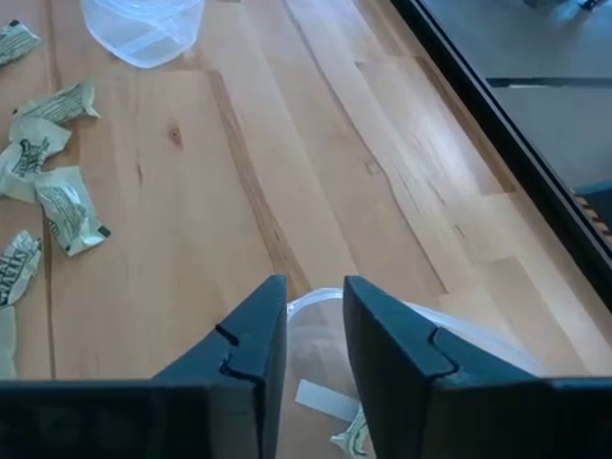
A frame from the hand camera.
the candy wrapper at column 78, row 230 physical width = 2.3 centimeters.
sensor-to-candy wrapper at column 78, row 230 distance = 22.3 centimeters.
